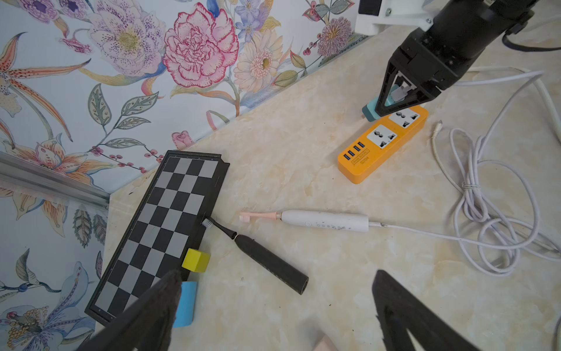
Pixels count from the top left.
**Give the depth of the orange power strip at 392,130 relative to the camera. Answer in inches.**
Around 12.6 in.

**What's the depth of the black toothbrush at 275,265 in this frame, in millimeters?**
Looks like 296 mm.

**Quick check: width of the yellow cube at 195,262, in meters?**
About 0.040 m.

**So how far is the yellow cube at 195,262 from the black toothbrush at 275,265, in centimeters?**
Looks like 13.8 cm.

